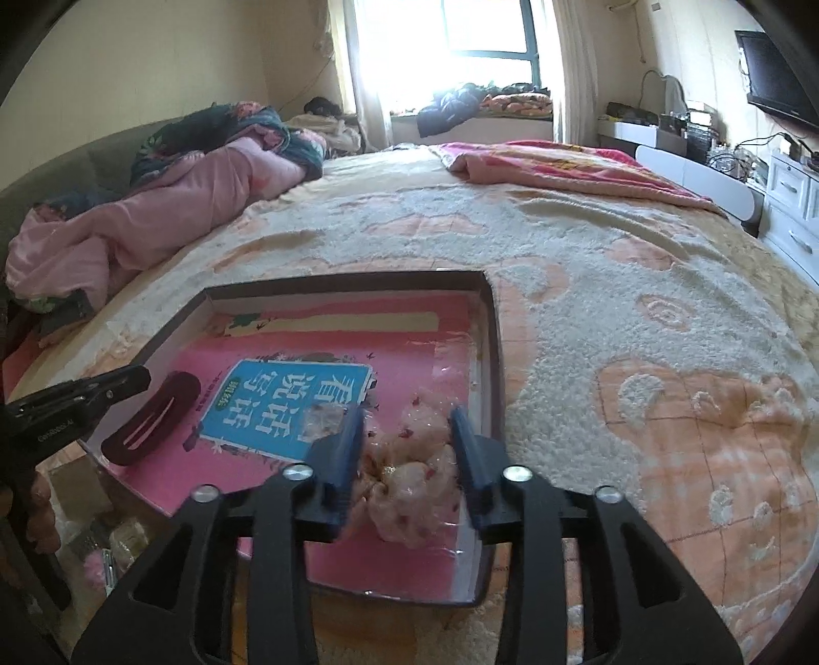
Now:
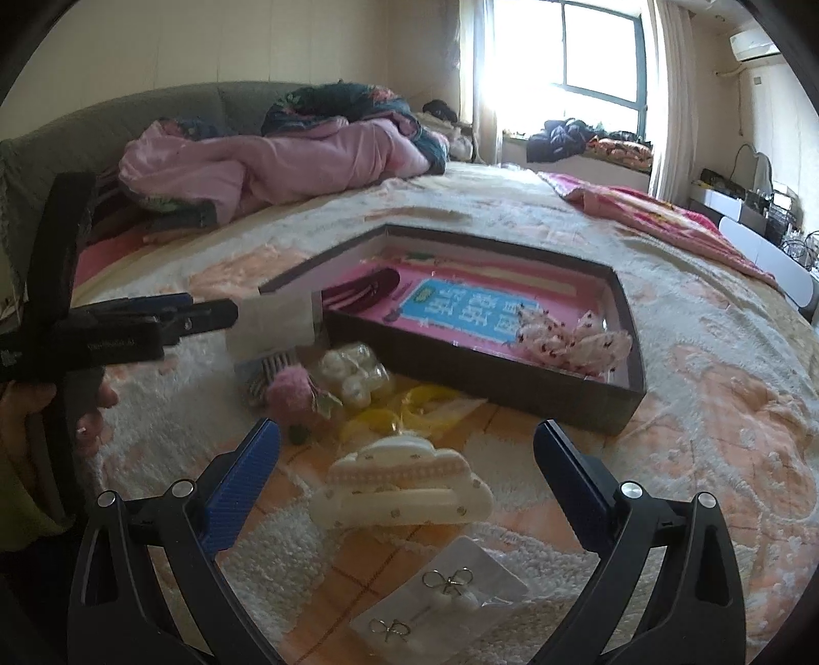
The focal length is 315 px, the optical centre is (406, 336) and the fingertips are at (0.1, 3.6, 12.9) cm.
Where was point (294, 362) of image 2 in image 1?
[95, 544]
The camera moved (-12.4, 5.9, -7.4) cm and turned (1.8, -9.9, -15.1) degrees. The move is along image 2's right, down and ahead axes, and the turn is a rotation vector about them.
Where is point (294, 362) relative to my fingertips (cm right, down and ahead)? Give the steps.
In image 1: (95, 544)
Lens distortion: too large to triangulate
Estimated depth ≈ 18.3 cm
Right of the camera ≈ -6.8 cm
Down from the camera ≈ 1.6 cm
From the fingertips = (right, down, depth) - fingertips = (-6.8, 1.6, 18.3) - (0.1, 3.6, 12.9) = (-6.9, -2.0, 5.4) cm
Between the fingers? no
